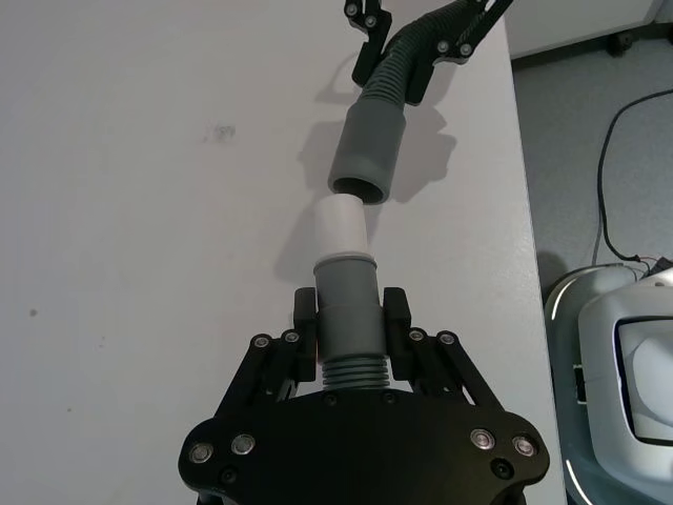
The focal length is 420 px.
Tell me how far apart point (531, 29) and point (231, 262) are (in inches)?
43.60

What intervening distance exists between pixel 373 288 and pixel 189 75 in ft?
0.78

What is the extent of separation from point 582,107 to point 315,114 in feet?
3.54

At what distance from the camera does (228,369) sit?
23.3cm

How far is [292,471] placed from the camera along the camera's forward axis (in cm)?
10.0

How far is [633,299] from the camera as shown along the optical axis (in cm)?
59.4

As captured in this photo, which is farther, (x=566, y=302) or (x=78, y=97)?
(x=566, y=302)

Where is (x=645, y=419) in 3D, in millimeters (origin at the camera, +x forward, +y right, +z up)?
(539, 408, -217)

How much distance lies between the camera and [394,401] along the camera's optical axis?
11.9cm

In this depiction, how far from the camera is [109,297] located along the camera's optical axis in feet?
0.85

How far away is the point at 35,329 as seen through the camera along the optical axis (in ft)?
0.86

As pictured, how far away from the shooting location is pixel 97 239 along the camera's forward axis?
0.907ft

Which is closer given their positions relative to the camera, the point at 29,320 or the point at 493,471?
the point at 493,471

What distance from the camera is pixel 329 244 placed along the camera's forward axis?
165mm

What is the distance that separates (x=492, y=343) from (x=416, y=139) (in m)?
0.12

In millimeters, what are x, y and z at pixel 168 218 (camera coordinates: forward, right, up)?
(271, -109, 24)

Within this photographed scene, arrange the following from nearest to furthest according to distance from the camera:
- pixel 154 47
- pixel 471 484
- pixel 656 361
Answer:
pixel 471 484, pixel 154 47, pixel 656 361

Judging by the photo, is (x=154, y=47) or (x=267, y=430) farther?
(x=154, y=47)

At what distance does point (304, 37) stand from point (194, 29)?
0.319ft

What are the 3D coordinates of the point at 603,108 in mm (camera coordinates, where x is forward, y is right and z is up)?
(1056, 690, 375)

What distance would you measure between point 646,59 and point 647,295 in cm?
83.3

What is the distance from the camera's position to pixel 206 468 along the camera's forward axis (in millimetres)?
102

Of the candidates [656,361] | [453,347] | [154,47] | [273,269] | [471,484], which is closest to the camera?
[471,484]
